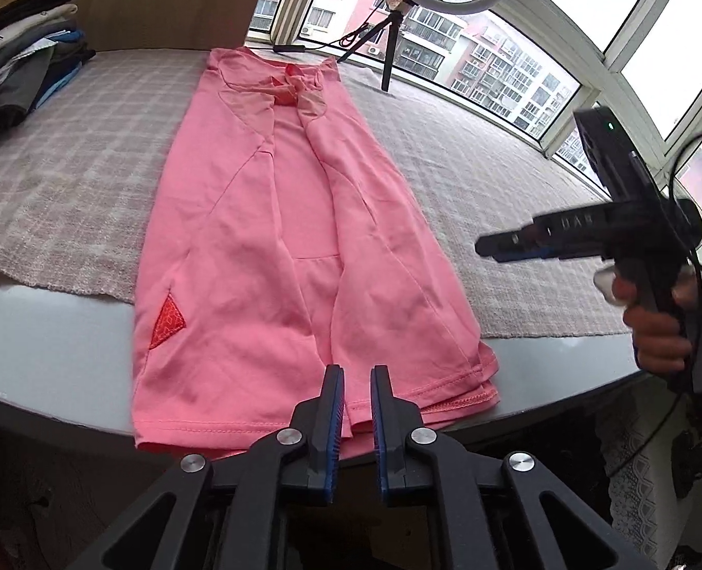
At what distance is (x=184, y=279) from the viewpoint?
0.159 meters

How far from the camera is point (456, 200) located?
357 mm

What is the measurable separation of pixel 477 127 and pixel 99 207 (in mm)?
724

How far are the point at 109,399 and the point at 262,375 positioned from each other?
0.091 meters

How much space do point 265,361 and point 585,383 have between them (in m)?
0.294

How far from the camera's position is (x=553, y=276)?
0.338m

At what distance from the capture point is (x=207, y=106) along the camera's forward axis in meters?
0.286

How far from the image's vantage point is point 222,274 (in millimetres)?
173

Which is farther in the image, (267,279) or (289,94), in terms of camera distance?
(289,94)

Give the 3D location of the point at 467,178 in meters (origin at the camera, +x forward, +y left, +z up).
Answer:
(0.410, -0.165, 0.152)

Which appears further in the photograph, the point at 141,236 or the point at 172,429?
the point at 141,236

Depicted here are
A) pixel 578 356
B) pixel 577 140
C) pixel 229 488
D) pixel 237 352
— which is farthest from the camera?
pixel 577 140

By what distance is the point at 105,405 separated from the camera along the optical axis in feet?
0.400

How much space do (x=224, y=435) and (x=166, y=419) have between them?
2.8cm

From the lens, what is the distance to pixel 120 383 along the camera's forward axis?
0.134 metres

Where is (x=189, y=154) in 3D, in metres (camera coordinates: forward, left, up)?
(0.227, 0.138, 0.111)

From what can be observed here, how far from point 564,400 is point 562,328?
0.089 m

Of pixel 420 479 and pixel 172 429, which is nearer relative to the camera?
pixel 420 479

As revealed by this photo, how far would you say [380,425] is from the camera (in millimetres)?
85

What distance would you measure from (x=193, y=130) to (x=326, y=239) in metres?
0.179

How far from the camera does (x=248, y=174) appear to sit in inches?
9.23

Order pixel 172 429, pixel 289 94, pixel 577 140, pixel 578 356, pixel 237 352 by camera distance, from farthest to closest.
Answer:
pixel 577 140 > pixel 289 94 > pixel 578 356 > pixel 237 352 > pixel 172 429

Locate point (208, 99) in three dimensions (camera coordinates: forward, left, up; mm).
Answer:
(297, 168, 217)
